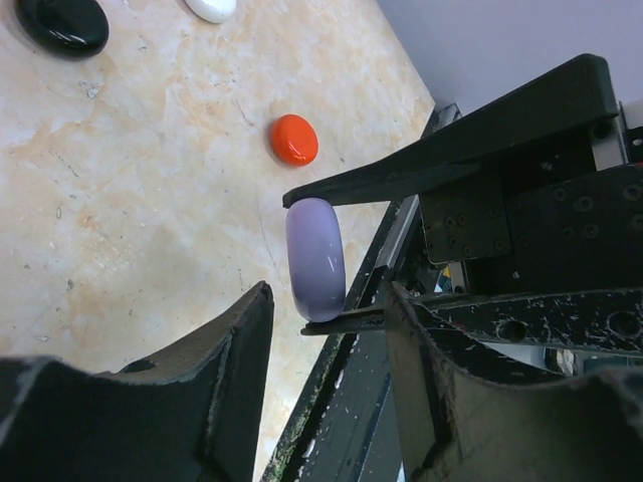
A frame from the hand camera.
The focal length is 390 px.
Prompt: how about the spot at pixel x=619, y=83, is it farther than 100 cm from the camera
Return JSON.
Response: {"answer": false}

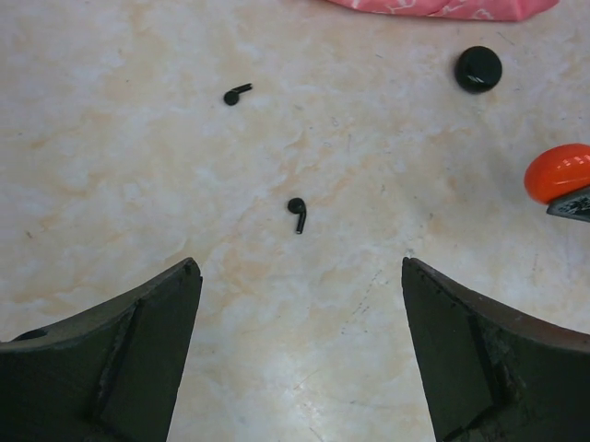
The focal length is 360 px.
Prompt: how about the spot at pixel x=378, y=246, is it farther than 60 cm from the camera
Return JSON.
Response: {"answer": false}

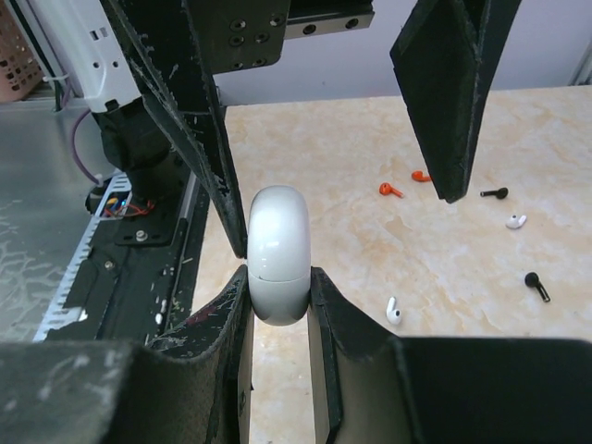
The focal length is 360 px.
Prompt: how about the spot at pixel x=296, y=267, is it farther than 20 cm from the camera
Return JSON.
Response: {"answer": false}

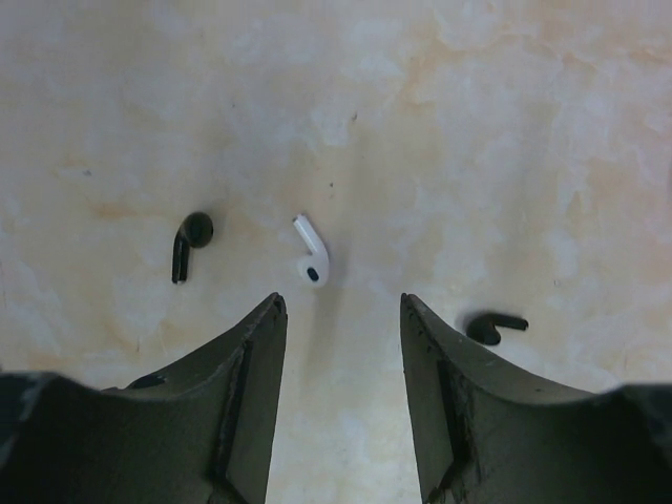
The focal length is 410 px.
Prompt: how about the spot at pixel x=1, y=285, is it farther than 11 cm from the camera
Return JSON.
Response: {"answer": true}

